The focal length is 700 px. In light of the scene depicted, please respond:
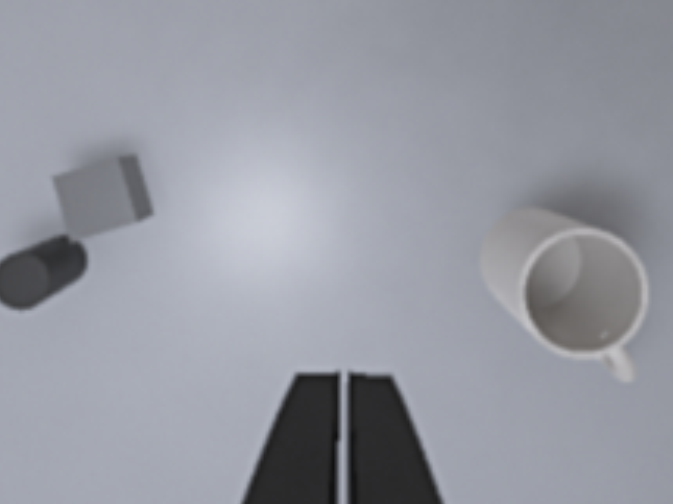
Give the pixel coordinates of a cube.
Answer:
(101, 195)

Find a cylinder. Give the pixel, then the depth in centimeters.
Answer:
[39,273], 40.5 centimeters

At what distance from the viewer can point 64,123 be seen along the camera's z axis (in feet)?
1.480

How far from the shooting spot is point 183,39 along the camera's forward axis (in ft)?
1.448

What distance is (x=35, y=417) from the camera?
19.18 inches

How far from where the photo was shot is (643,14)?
1.447 feet

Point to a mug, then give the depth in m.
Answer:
(568, 286), 0.471 m
